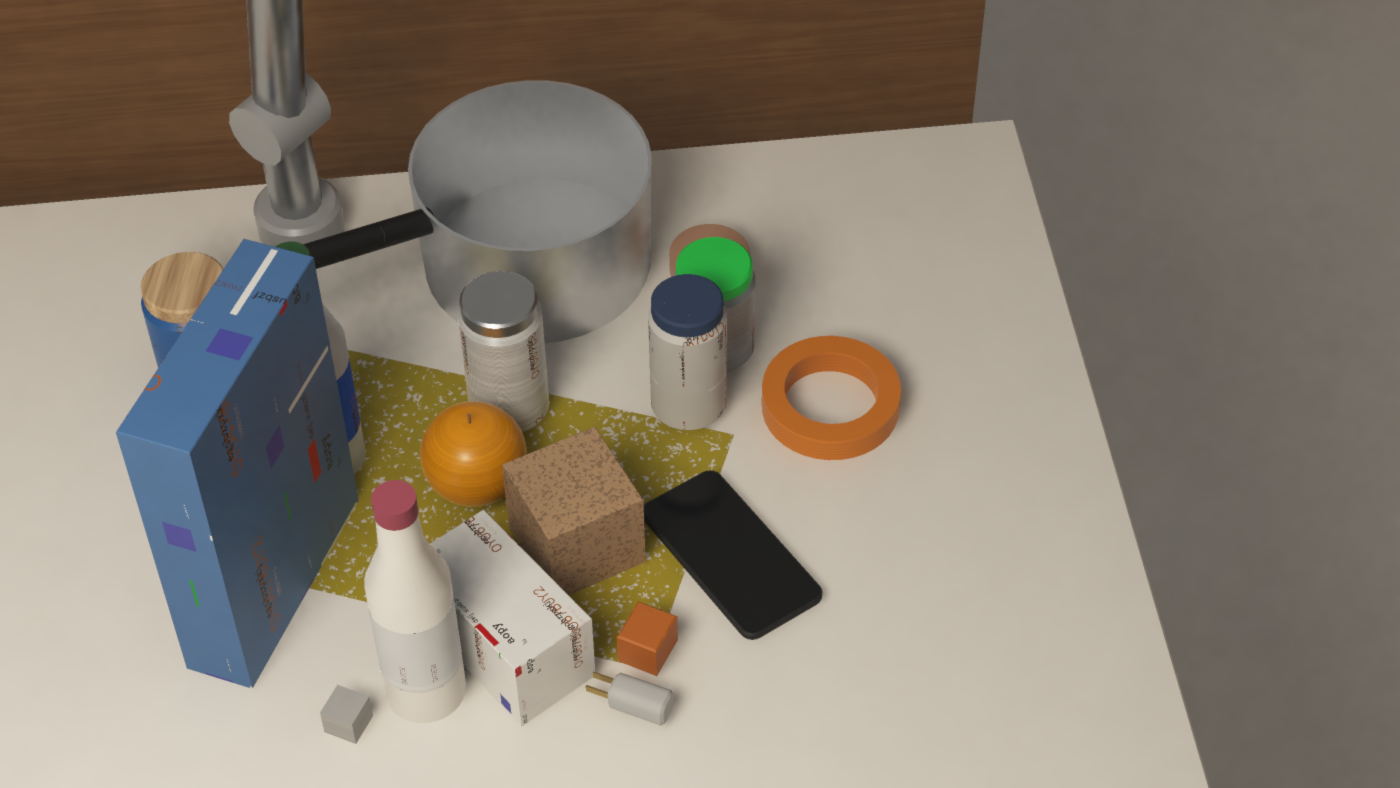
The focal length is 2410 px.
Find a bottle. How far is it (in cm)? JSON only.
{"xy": [412, 612], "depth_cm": 165.8}
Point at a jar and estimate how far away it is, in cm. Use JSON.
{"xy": [688, 352], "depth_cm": 186.1}
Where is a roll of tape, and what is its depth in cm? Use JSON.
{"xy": [825, 434], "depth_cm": 190.7}
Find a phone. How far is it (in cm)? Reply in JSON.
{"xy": [732, 554], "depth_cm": 185.0}
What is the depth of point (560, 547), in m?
1.786
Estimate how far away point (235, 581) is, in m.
1.698
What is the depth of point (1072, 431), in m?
1.938
